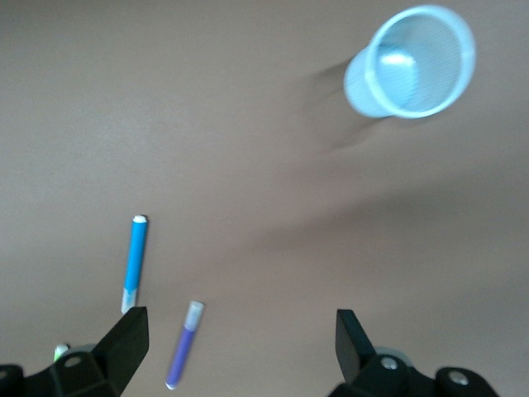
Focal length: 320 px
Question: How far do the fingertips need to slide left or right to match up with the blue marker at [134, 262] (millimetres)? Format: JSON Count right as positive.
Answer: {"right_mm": -154}

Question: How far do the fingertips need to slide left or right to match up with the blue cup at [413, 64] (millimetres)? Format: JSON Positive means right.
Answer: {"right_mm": 178}

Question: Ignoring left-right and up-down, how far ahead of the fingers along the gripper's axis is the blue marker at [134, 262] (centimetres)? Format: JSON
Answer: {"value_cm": 23.6}

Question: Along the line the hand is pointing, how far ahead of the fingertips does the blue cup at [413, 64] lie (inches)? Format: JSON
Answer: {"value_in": 8.5}

